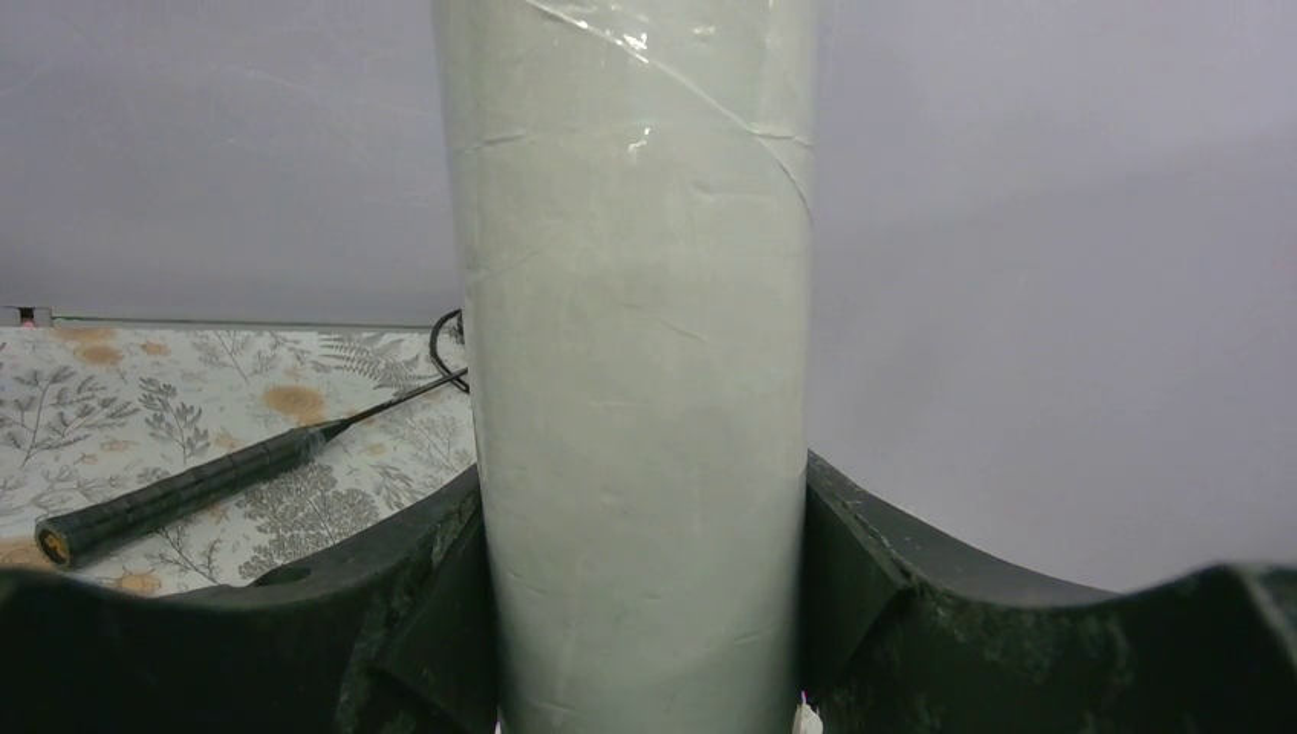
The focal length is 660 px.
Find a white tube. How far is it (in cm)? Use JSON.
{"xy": [627, 106], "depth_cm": 8.2}
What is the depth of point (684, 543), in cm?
9.5
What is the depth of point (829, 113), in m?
0.744
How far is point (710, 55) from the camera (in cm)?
8.3
